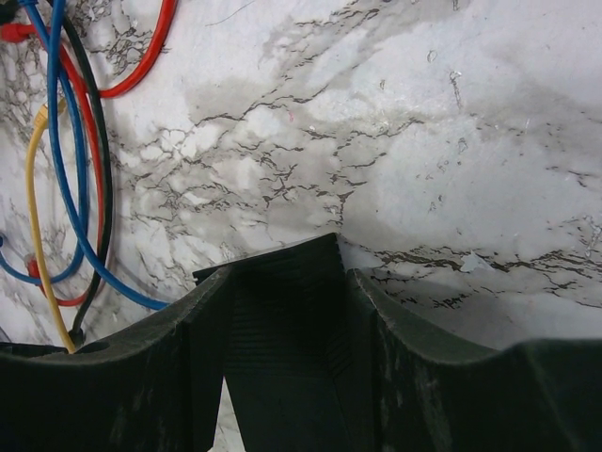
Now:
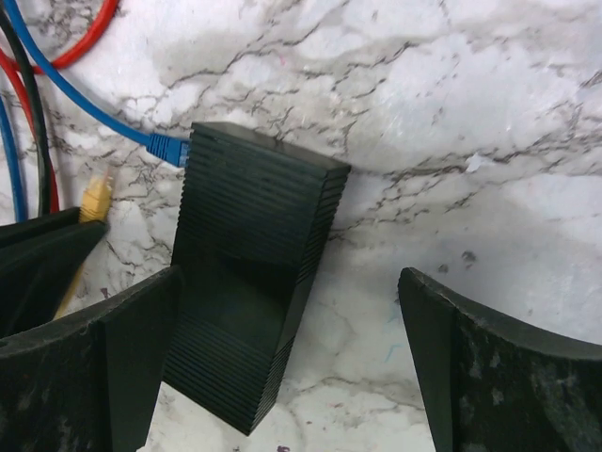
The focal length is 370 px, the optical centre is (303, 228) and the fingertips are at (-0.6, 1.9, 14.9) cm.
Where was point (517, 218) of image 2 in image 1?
[512, 335]
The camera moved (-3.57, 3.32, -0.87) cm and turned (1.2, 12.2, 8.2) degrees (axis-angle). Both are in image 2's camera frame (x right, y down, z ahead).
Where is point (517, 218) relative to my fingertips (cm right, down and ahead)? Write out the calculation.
Match in image 1: (512, 335)
Lens distortion: small
Without the rotation = (512, 335) rotated by (-1.2, -12.2, -8.2) degrees = (431, 310)
Shift in y = 310 - 218 = 92 px
Pixels from centre = 310 - 228 = 82 px
Depth = (focal length * move down - pixels from centre * move ahead) / shift = (370 * 3.32 - 82 * (-0.87)) / 92 = (1228.4 - (-71.34)) / 92 = 1299.74 / 92 = 14.1 cm
Right of the camera = (x - centre x) * depth / focal length = (517 - 303) * 14.1 / 370 = 8.2 cm
Down from the camera = (y - centre y) * depth / focal length = (218 - 228) * 14.1 / 370 = -0.4 cm
Offset = (right, down, depth) - fingertips = (8.2, -0.4, 14.1) - (-0.6, 1.9, 14.9) = (8.8, -2.3, -0.8) cm
Is that point where the fingertips would close? no
